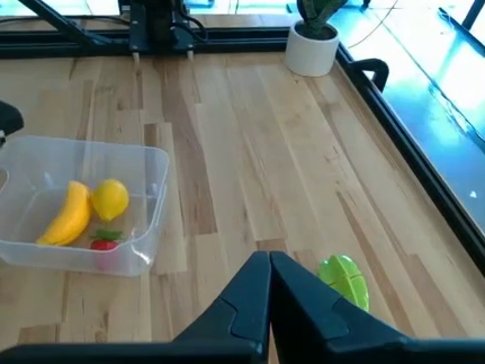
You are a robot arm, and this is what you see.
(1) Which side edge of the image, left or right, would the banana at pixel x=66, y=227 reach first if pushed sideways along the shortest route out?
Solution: left
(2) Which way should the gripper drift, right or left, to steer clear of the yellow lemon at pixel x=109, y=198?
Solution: right
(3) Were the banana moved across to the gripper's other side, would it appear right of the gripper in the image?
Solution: yes
